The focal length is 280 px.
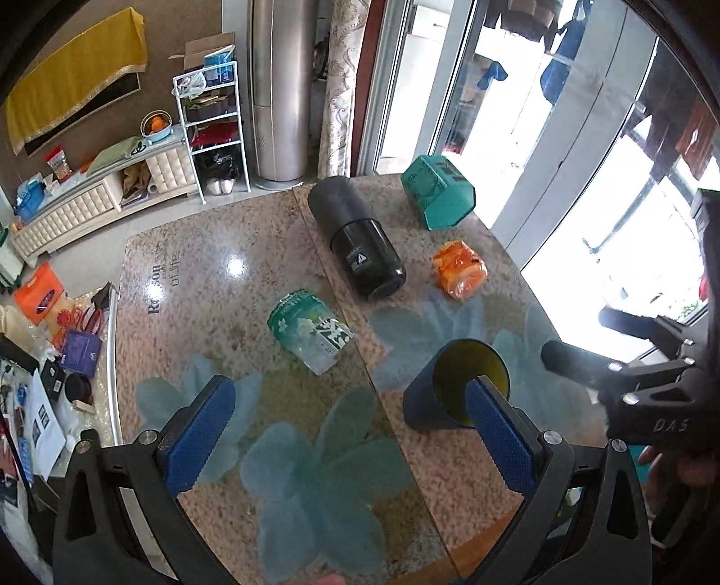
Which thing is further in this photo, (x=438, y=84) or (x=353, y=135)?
(x=353, y=135)

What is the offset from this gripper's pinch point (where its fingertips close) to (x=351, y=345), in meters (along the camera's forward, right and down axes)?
(0.199, -0.003, 0.021)

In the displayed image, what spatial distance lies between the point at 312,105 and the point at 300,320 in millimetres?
1628

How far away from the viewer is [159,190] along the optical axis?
4.445 feet

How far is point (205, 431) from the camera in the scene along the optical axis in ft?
0.259

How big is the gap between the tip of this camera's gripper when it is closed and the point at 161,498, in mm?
102

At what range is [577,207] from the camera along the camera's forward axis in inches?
20.90

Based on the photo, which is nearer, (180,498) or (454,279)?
(180,498)

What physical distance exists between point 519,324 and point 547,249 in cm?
48.5

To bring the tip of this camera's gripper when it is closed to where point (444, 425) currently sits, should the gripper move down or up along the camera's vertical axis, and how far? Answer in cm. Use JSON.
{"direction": "down", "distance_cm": 7.2}

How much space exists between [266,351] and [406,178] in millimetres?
346

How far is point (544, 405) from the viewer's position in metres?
0.307

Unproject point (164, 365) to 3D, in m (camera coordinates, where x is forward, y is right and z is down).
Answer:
(0.281, -0.239, 0.083)

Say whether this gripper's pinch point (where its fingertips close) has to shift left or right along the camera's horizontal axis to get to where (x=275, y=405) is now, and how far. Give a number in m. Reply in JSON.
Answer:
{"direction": "left", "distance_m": 0.087}

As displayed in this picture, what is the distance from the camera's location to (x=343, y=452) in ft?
0.864

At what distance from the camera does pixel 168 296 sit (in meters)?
0.330

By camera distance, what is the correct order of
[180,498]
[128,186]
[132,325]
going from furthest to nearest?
[128,186], [132,325], [180,498]

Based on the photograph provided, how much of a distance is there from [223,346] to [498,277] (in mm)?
427

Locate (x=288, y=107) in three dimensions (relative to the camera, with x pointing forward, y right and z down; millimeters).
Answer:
(1210, -359, -1041)

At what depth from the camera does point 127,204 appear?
1.299 m

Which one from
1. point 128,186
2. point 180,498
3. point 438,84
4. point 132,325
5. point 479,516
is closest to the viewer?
point 180,498

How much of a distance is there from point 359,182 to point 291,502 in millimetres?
519

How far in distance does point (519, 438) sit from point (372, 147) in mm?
1798

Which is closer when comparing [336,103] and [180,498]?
[180,498]

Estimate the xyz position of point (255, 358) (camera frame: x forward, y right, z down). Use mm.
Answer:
(306, -116, 69)

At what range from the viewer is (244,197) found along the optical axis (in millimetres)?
1523

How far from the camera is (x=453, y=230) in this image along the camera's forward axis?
1.510 ft
